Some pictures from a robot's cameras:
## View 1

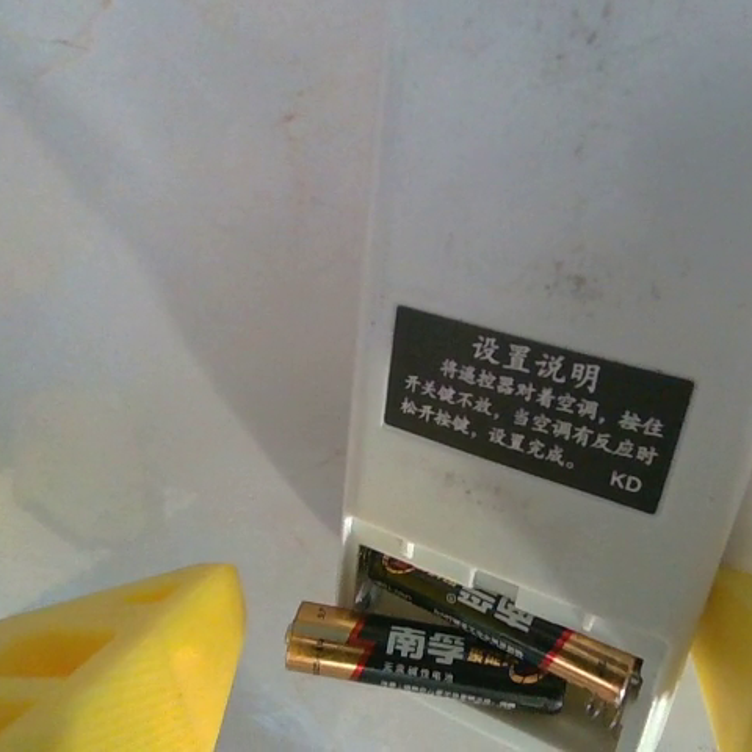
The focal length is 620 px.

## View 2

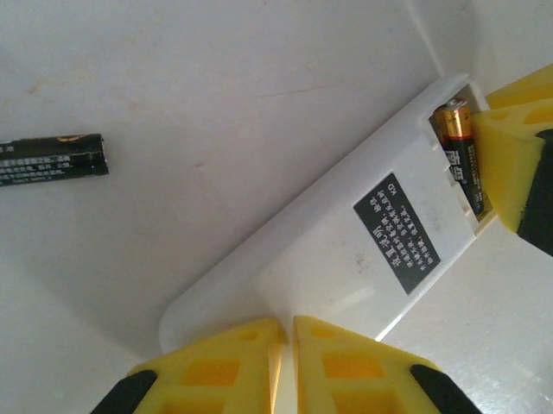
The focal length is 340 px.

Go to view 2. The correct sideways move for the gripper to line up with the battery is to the left.
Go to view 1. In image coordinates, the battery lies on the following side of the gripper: right.
